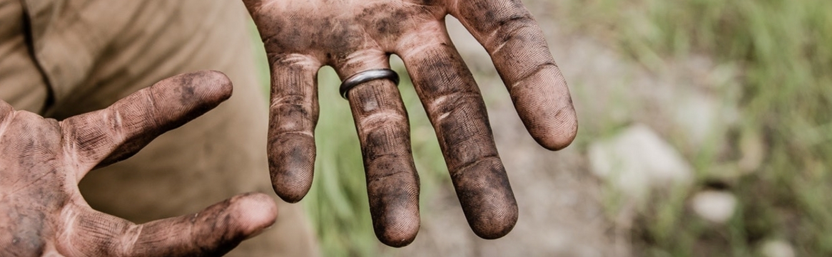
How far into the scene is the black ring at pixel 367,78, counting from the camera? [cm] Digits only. 40.3
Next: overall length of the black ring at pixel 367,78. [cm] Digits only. 2.3
